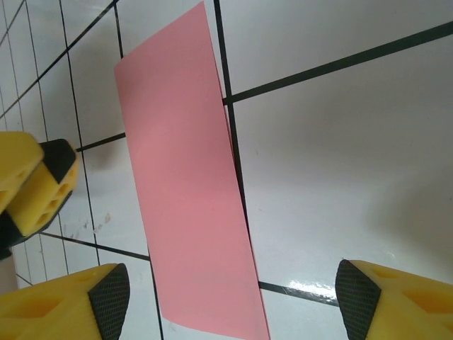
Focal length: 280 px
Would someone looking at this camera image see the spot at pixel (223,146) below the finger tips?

No.

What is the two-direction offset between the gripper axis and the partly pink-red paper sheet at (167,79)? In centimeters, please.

4.1 cm left and 4.6 cm up should do it.

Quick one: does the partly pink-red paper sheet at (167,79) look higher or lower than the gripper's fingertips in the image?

In the image, the partly pink-red paper sheet at (167,79) appears higher than the gripper's fingertips.

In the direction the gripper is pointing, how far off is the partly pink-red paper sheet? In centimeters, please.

Approximately 12.1 cm.

